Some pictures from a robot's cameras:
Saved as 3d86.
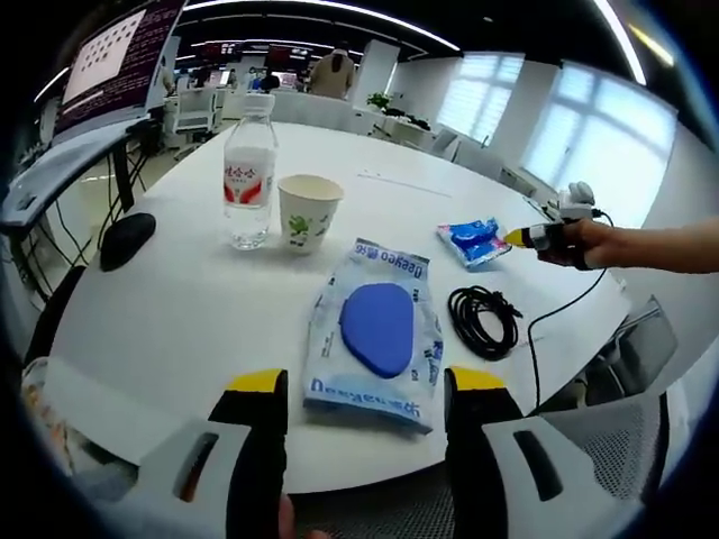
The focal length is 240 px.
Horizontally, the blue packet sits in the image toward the right.
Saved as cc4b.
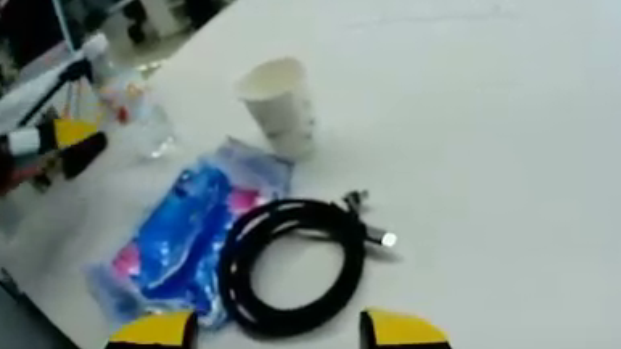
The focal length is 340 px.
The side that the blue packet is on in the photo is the left.
